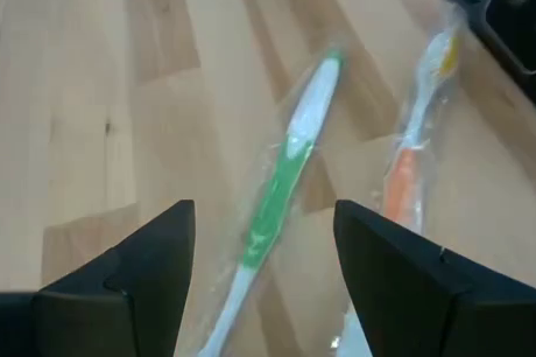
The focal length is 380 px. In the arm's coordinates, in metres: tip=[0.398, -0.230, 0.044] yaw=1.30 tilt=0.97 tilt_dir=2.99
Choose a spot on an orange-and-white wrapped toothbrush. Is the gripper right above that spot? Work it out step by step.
Orange-and-white wrapped toothbrush: pixel (410, 153)
Going straight down, the gripper lands at: (285, 270)
Gap right in the image ≈ 0.060 m
Gap up in the image ≈ 0.047 m
Image right, in the arm's axes = (cos(yaw), sin(yaw)) = (cos(1.30), sin(1.30)) = (0.267, 0.964)
Image up, in the arm's axes = (-sin(yaw), cos(yaw)) = (-0.964, 0.267)
Move = gap right · image right + gap up · image up = 0.060 · (0.267, 0.964) + 0.047 · (-0.964, 0.267) = (-0.029, 0.070) m
Target = tip + move = (0.398, -0.230) + (-0.029, 0.070) = (0.369, -0.160) m
Length of the move = √((-0.029)² + 0.070²) = 0.076 m
Lined up (within 0.02 m)? 0.076 ≥ 0.02, so no
